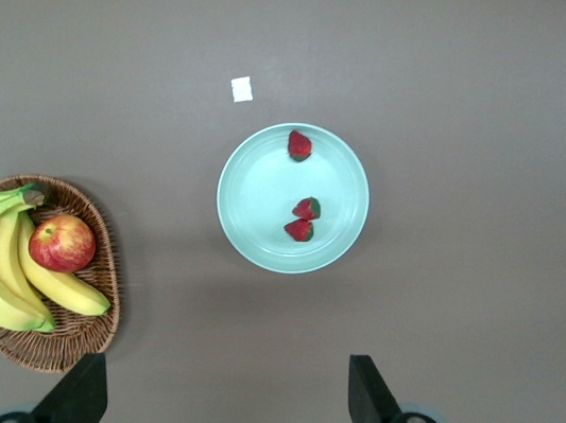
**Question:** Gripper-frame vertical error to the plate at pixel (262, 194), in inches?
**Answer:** It's 1.8 in up in the gripper's frame.

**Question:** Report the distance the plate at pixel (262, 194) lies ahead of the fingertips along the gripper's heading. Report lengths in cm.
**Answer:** 39.7 cm in the pointing direction.

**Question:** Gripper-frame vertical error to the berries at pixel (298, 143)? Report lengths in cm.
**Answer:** Go 11.3 cm up.

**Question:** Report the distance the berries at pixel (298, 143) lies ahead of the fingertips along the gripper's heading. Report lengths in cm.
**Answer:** 37.8 cm in the pointing direction.

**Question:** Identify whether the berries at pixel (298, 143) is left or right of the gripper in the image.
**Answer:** The berries at pixel (298, 143)? right.

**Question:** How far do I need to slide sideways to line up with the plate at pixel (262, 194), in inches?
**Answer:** My estimate is 0.8 in to the right.

